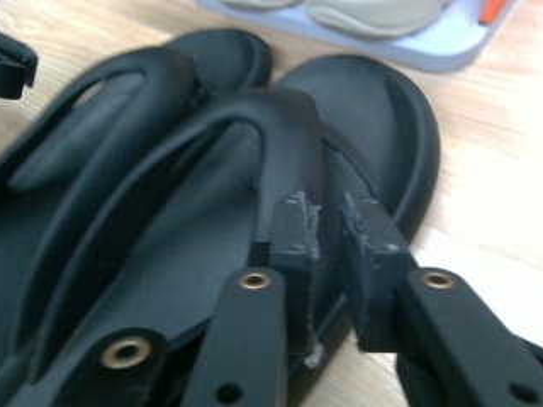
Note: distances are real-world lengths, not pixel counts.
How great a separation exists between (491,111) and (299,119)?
11.7cm

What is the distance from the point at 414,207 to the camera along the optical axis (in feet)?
0.50

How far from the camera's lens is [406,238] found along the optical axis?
0.15 metres

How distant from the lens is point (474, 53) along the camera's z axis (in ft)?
0.65

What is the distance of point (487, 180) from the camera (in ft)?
0.55

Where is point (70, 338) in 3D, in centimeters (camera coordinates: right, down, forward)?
(-9.3, 6.3, 17.7)

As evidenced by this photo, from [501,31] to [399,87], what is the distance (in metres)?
0.09

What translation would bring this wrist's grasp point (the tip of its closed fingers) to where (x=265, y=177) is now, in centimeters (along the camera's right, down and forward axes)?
(-1.8, -1.5, 0.6)

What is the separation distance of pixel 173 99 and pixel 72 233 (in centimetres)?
7.8

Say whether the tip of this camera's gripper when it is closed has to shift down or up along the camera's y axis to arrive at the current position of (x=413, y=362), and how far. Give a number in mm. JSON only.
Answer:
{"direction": "down", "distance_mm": 23}

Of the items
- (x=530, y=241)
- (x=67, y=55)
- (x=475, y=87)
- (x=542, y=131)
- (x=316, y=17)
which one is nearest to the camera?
(x=530, y=241)

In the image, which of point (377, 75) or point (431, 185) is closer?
point (431, 185)

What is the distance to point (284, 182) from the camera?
0.380 ft

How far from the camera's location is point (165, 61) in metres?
0.19

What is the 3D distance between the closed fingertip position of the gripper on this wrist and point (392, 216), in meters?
0.05

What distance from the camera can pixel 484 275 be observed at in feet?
0.49

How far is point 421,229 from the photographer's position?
0.17 m

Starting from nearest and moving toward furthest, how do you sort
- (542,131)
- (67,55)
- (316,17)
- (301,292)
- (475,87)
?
(301,292) → (542,131) → (475,87) → (316,17) → (67,55)

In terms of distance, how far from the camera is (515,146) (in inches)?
6.78

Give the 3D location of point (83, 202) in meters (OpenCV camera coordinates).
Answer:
(-0.085, 0.000, 0.172)

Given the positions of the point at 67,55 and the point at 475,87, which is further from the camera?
the point at 67,55

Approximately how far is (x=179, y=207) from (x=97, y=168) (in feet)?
0.13

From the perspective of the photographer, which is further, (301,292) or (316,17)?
(316,17)

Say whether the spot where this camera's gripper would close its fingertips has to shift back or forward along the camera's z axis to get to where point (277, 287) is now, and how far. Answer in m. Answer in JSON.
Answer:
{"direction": "back", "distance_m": 0.042}

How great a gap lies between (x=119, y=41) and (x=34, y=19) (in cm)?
14.0

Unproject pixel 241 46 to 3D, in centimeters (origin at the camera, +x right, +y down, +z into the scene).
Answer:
(-1.9, -10.1, 23.9)

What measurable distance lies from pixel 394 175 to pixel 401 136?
0.069 ft
